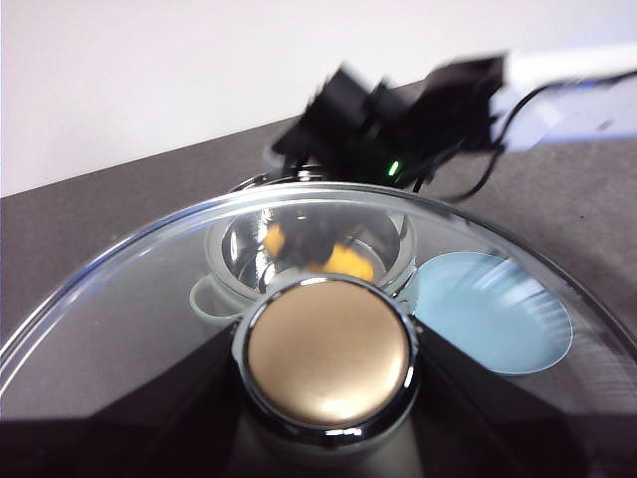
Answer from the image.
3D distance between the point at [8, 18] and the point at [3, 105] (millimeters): 133
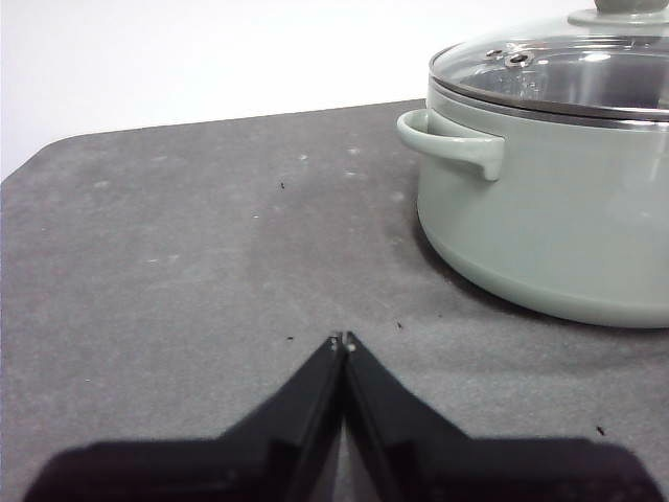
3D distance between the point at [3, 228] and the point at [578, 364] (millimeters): 526
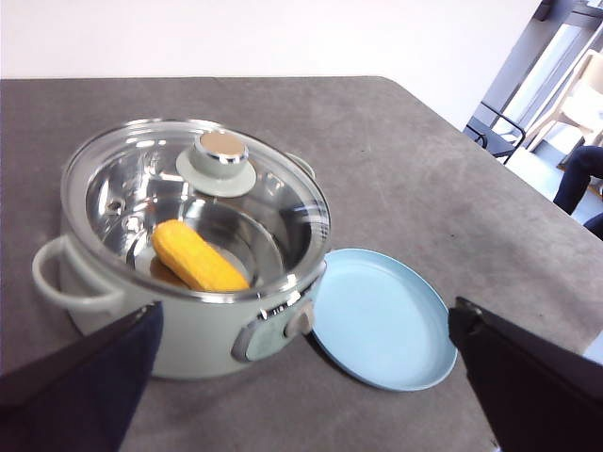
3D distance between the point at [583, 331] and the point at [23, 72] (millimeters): 953
